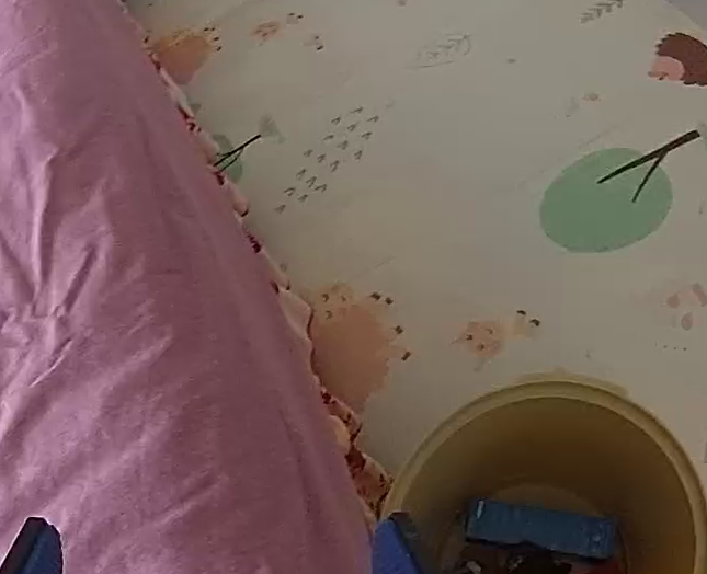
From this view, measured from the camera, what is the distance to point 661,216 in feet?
2.90

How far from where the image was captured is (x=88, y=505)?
33.5 cm

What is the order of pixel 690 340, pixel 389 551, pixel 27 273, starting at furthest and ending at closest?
pixel 690 340
pixel 27 273
pixel 389 551

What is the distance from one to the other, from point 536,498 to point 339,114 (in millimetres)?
691

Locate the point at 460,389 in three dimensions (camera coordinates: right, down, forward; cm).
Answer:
(14.0, 12.8, 85.1)

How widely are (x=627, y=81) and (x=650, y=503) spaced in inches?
27.33

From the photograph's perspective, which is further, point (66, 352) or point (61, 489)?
point (66, 352)

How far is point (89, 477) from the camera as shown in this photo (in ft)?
1.13

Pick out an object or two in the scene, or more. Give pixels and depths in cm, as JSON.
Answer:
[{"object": "blue box", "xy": [542, 528], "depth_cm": 70.1}, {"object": "bin", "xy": [684, 490], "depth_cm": 49.3}]

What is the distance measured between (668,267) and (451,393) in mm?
349

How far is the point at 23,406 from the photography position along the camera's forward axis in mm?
376

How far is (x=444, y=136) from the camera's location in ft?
3.40

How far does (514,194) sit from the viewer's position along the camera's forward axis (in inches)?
37.74

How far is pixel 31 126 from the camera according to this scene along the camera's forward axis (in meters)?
0.50

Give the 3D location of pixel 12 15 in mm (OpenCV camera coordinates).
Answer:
(-349, -306, 619)

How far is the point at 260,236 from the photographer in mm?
1034

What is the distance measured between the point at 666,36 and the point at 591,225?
42.6 centimetres

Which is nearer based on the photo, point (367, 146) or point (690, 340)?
point (690, 340)
